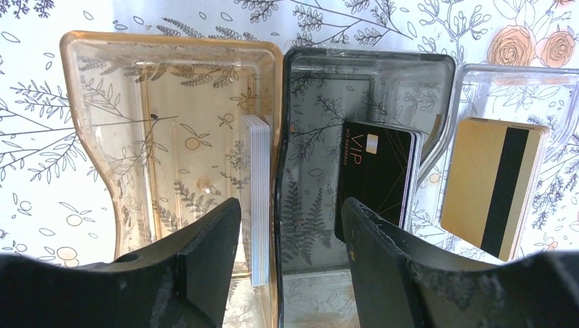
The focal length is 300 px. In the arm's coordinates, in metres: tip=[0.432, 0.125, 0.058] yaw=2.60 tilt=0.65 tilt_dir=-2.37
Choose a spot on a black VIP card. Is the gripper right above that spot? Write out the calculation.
Black VIP card: pixel (379, 157)
Where the gripper would land: (276, 175)
Offset right in the image ≈ 0.056 m
Offset up in the image ≈ 0.017 m
Image right, in the arm's axes = (cos(yaw), sin(yaw)) = (cos(2.60), sin(2.60)) = (-0.857, 0.516)
Image up, in the arm's axes = (-sin(yaw), cos(yaw)) = (-0.516, -0.857)
Move = offset right × image right + offset up × image up = 0.056 × (-0.857, 0.516) + 0.017 × (-0.516, -0.857) = (-0.057, 0.014) m
Goal = tip + move = (0.432, 0.125) + (-0.057, 0.014) = (0.375, 0.139) m
Length of the move = √((-0.057)² + 0.014²) = 0.059 m
Lined up (within 0.02 m)? 0.059 ≥ 0.02, so no
